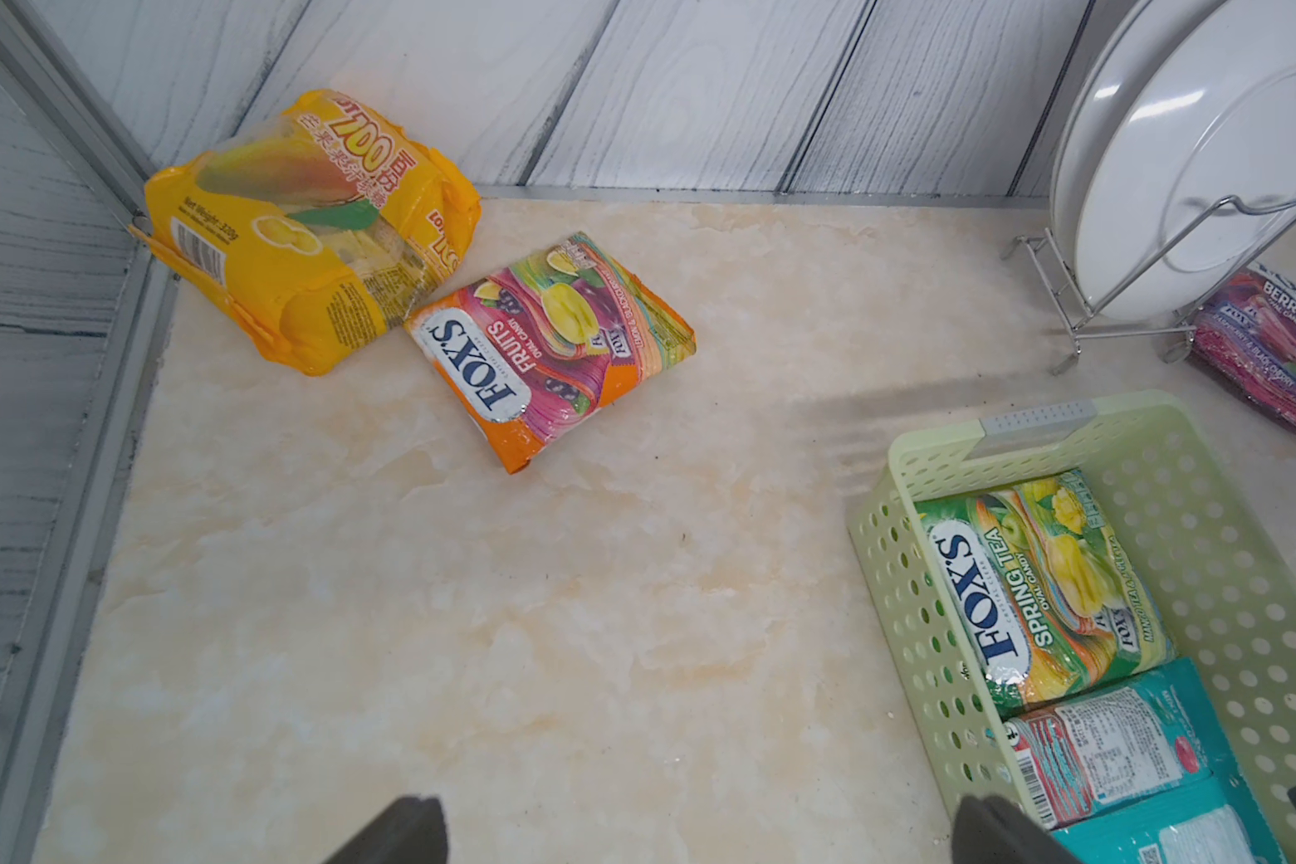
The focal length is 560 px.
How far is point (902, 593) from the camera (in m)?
0.310
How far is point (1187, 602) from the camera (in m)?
0.333
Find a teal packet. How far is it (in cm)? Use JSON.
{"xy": [1109, 748], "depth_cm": 30.1}
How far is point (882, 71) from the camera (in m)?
0.433
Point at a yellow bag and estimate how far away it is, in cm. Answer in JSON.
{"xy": [318, 222], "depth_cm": 34.6}
